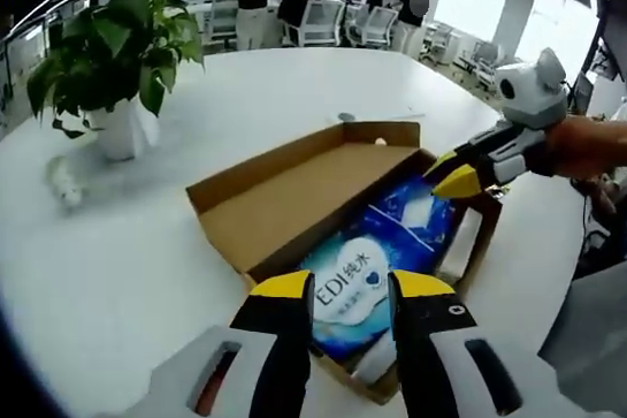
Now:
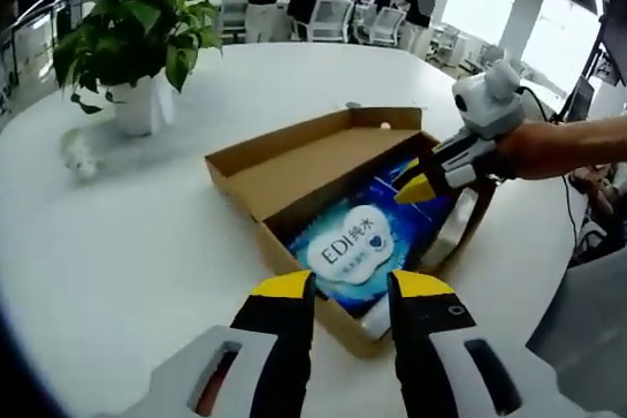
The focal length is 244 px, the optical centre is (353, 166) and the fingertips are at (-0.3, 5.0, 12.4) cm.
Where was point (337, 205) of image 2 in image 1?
[330, 239]
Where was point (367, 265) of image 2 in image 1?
[364, 305]
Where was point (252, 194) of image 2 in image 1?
[235, 234]
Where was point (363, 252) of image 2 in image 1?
[359, 291]
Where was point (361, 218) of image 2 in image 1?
[357, 253]
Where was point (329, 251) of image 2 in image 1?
[323, 292]
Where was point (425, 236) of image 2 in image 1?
[427, 267]
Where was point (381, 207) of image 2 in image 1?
[378, 239]
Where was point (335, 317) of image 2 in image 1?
[329, 363]
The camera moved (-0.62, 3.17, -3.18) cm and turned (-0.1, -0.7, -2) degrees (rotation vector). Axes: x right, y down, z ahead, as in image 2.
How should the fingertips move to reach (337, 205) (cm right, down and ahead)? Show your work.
Same point in image 1: (330, 239)
Lens distortion: small
With the camera's turn undone = (330, 239) rotated by (0.1, 0.7, 2) degrees = (330, 238)
Shift in y = 238 - 205 = 33 px
Pixels from centre = 238 - 166 = 72 px
Depth = (focal length × move down - pixels from centre × move ahead) / shift = (244 × 3.17 - 72 × (-3.18)) / 33 = (773.48 - (-228.96)) / 33 = 1002.44 / 33 = 30.4 cm
Right of the camera = (x - centre x) × depth / focal length = (337 - 353) × 30.4 / 244 = -2.0 cm
Down from the camera = (y - centre y) × depth / focal length = (205 - 166) × 30.4 / 244 = 4.9 cm
Offset = (right, down, depth) - fingertips = (-2.0, 4.9, 30.4) - (-0.3, 5.0, 12.4) = (-1.7, -0.1, 18.0) cm
Between the fingers? no
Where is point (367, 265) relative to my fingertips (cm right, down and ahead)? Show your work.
Same point in image 1: (364, 305)
Lens distortion: too large to triangulate
Estimated depth ≈ 25.4 cm
Right of the camera ≈ 1.5 cm
Down from the camera ≈ 11.0 cm
Offset = (right, down, depth) - fingertips = (1.5, 11.0, 25.4) - (-0.3, 5.0, 12.4) = (1.8, 6.0, 13.0) cm
Between the fingers? no
